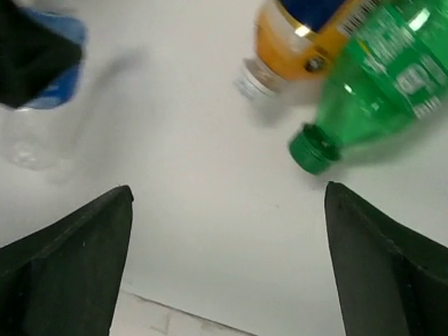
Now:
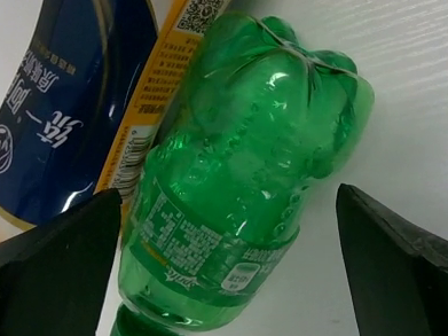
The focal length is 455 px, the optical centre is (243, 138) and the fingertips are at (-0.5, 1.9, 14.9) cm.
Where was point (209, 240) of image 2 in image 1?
[405, 41]
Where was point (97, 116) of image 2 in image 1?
out of view
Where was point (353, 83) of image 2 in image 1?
out of view
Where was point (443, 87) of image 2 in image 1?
out of view
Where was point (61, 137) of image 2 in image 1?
out of view
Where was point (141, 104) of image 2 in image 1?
out of view
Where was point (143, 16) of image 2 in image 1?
out of view
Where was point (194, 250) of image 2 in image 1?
[392, 46]
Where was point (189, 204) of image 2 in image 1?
[400, 15]
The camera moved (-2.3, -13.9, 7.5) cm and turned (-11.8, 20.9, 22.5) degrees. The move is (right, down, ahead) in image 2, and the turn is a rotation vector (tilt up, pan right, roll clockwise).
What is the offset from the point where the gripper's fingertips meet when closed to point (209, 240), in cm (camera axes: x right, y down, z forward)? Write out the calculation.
In image 1: (405, 41)
Lens distortion: small
Without the rotation = (405, 41) rotated by (11.8, -20.9, -22.5) degrees = (173, -80)
Shift in y = -80 - 240 = -320 px
Pixels from centre = -80 - 138 = -218 px
Depth = (focal length · move down - pixels from centre · move ahead) / shift = (455 · (-13.9) - (-218) · 7.5) / (-320) = (-6324.5 - (-1635)) / (-320) = -4689.5 / (-320) = 14.7 cm
Right of the camera = (x - centre x) · depth / focal length = (209 - 243) · 14.7 / 455 = -1.1 cm
Down from the camera = (y - centre y) · depth / focal length = (240 - 138) · 14.7 / 455 = 3.3 cm
From the fingertips = (right, down, depth) - fingertips = (-1.1, 3.3, 14.7) - (-0.5, 1.9, 14.9) = (-0.6, 1.4, -0.2) cm
Between the fingers? yes
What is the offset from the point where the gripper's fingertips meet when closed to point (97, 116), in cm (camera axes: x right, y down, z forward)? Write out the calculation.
In image 1: out of view, so can't triangulate
Depth ≈ 14.9 cm
Right of the camera = (x - centre x) · depth / focal length = (97 - 243) · 14.9 / 455 = -4.8 cm
Down from the camera = (y - centre y) · depth / focal length = (116 - 138) · 14.9 / 455 = -0.7 cm
From the fingertips = (right, down, depth) - fingertips = (-4.8, -0.7, 14.9) - (-0.5, 1.9, 14.9) = (-4.3, -2.6, 0.0) cm
Between the fingers? no
